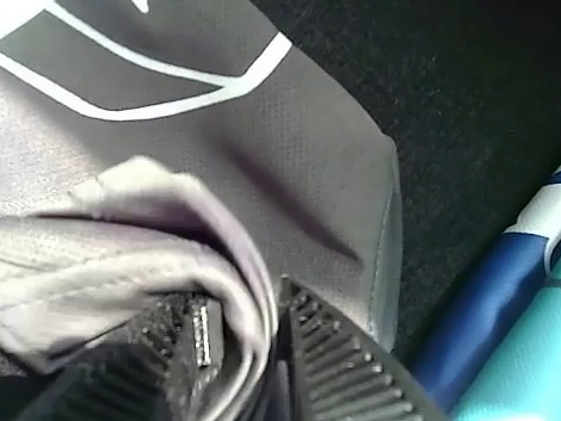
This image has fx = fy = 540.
point (143,341) depth value (inches): 4.1
depth to point (36,12) (inches): 5.3
camera-to-point (300,2) distance (inches): 6.7
